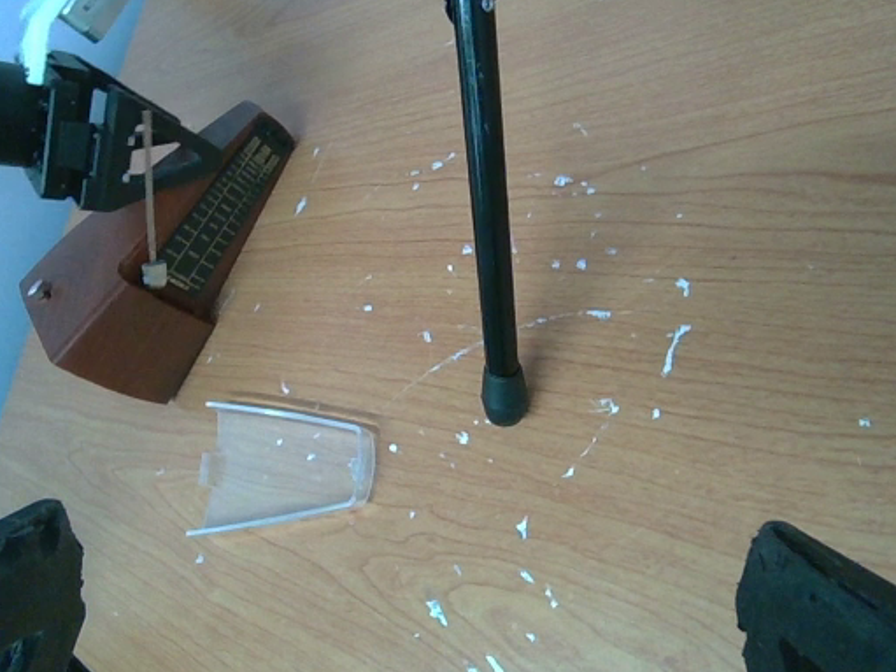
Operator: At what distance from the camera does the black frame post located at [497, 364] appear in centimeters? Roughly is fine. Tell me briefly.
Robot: Roughly 27 cm from the viewpoint.
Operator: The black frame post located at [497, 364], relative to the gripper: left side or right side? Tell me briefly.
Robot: Right, as far as I can tell.
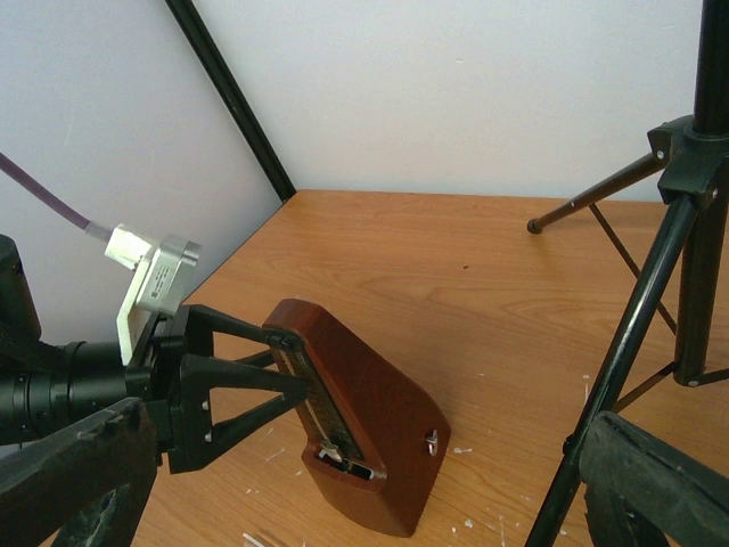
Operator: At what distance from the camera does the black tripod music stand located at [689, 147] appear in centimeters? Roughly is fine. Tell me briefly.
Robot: Roughly 22 cm from the viewpoint.
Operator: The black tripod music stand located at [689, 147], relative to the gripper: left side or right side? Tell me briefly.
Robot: Right, as far as I can tell.
